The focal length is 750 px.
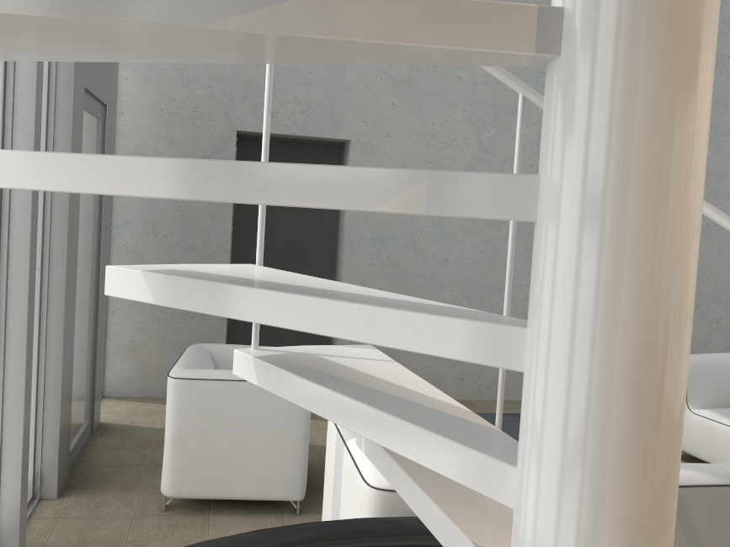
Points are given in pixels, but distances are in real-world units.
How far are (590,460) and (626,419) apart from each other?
64 mm

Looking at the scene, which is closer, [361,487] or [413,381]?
[413,381]

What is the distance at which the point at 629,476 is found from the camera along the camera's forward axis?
33.9 inches

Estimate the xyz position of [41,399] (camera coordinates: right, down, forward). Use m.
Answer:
(-1.60, 0.62, 3.75)

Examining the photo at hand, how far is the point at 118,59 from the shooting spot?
1.10m

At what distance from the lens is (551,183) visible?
0.90 meters

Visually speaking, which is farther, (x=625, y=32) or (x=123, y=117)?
(x=123, y=117)

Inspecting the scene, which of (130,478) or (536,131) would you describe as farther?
(536,131)

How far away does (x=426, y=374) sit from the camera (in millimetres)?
6243

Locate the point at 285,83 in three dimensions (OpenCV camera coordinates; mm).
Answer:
(-624, -1481, 5805)

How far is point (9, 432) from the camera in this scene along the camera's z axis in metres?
3.05

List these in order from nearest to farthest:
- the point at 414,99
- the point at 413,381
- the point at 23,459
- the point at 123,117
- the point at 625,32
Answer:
the point at 625,32 → the point at 413,381 → the point at 23,459 → the point at 123,117 → the point at 414,99

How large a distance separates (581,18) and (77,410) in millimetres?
4234

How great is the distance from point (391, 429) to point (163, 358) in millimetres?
4857

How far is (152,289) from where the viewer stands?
4.65 ft

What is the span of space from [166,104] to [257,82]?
27.8 inches

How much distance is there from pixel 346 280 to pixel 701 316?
3271 millimetres

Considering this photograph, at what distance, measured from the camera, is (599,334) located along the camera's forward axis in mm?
856

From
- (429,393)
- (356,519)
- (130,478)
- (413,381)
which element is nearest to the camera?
(429,393)

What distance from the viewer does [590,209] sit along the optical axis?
85cm

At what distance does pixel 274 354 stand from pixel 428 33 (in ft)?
3.29

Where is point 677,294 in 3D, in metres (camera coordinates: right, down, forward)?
(0.36, 0.02, 0.86)

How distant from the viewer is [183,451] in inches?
144
